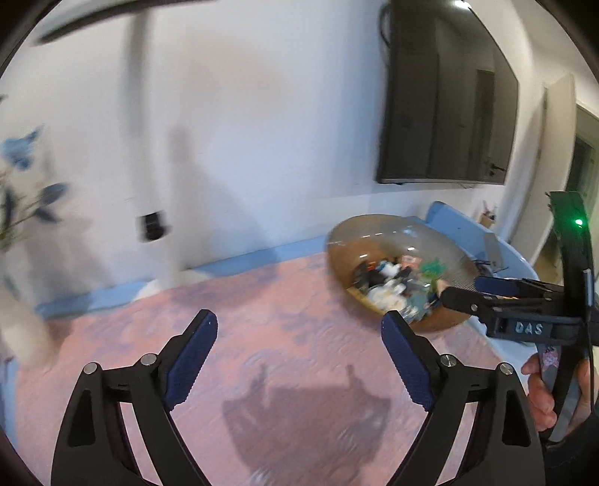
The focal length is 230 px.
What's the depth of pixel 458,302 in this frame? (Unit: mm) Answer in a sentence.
The distance from the camera to pixel 458,302 is 158 mm.
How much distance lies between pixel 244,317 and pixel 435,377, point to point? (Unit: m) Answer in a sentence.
Pixel 244,317 and pixel 435,377 are 0.273 m apart.
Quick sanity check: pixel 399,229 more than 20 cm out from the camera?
yes
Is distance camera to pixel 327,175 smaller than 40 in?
yes
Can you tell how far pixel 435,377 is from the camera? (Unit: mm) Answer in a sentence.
Seen from the camera, pixel 435,377 lies at a depth of 59 mm.
